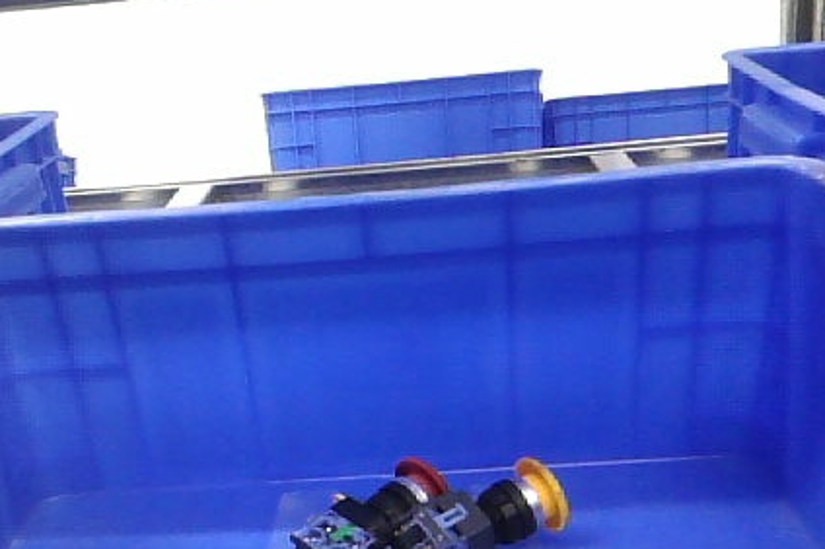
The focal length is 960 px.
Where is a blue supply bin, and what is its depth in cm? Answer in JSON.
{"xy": [475, 113], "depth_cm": 148.0}
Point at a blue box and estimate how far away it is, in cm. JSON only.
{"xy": [678, 111], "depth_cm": 179.2}
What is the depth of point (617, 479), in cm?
51.2
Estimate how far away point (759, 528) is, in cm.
46.5
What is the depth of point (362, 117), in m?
1.487
